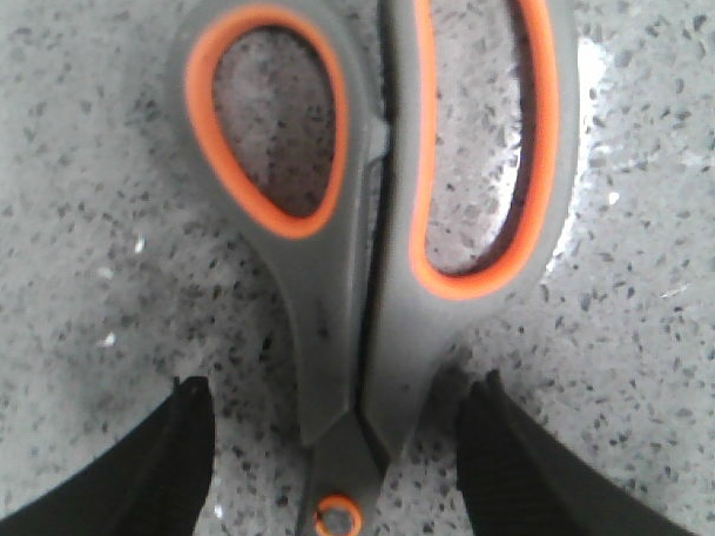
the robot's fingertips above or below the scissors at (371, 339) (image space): below
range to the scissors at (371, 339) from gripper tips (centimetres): 1.8
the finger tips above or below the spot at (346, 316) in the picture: below
